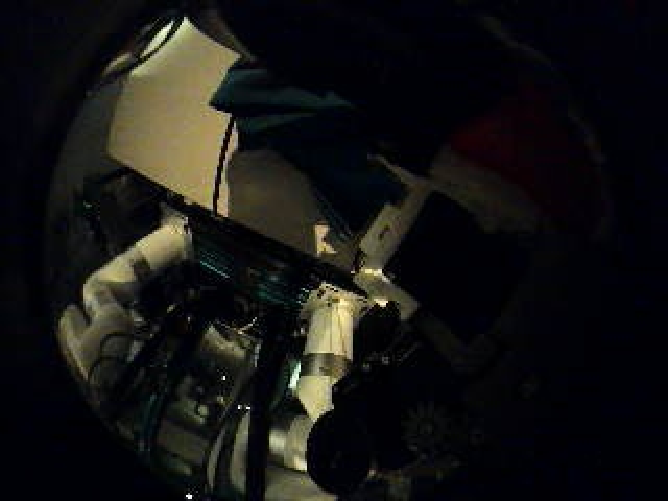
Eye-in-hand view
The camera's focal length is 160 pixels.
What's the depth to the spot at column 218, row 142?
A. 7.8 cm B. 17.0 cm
B

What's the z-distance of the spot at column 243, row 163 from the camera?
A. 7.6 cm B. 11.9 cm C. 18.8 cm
C

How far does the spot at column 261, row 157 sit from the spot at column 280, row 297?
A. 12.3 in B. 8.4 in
A

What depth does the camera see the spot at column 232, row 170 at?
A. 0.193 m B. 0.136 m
A

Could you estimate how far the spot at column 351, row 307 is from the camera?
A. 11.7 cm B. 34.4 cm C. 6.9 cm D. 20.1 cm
B

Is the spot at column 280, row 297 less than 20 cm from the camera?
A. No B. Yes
A

